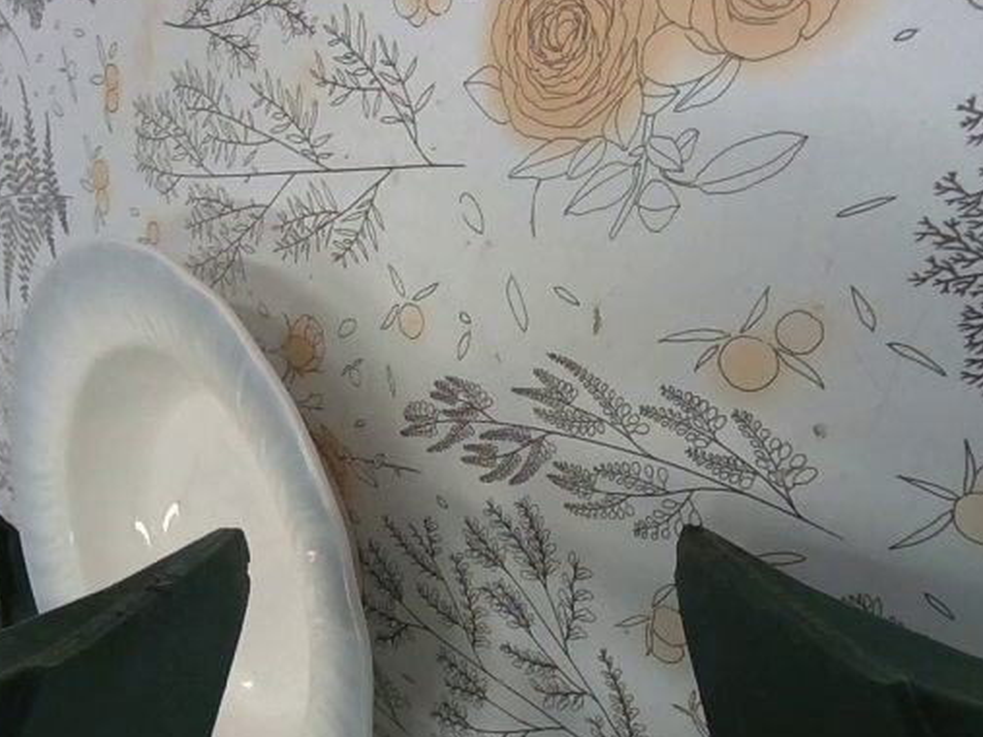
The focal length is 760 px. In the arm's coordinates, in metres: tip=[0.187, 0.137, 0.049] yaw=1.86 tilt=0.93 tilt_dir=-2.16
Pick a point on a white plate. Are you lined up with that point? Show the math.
White plate: pixel (159, 433)
Spot straight below the gripper: (570, 502)
Offset right in the picture: about -0.170 m
Offset up in the picture: about -0.003 m
Picture right, in the arm's axes = (cos(yaw), sin(yaw)) = (cos(1.86), sin(1.86)) = (-0.285, 0.958)
Picture up, in the arm's axes = (-sin(yaw), cos(yaw)) = (-0.958, -0.285)
Move = offset right * picture right + offset up * picture up = -0.170 * (-0.285, 0.958) + (-0.003) * (-0.958, -0.285) = (0.051, -0.162) m
Goal = tip + move = (0.187, 0.137) + (0.051, -0.162) = (0.238, -0.025) m
Length of the move = sqrt(0.051^2 + (-0.162)^2) = 0.170 m
Lined up (within 0.02 m)? 0.170 >= 0.02, so no
